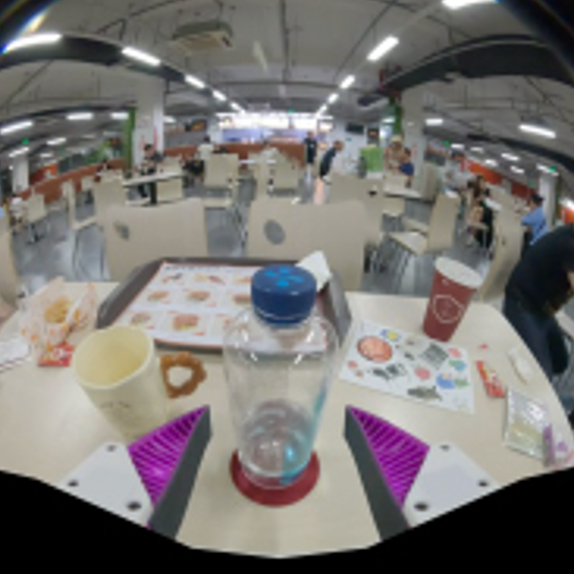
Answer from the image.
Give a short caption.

A gripper with purple-lined fingers reaches around a cluttered table in a large dining hall.

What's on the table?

A clear bottle on a red coaster, a cream mug, a red paper cup, a tray with a printed liner, a sticker sheet and some wrappers.

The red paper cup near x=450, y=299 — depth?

37.9cm

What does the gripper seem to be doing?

It seems to be picking up the clear bottle or placing it on the round red coaster.

